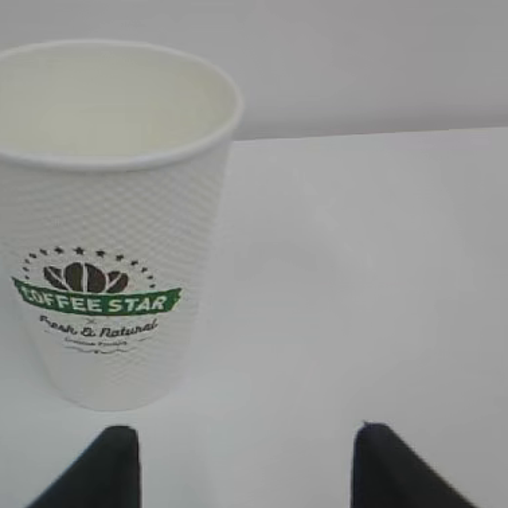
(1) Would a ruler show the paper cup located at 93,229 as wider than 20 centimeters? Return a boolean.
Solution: False
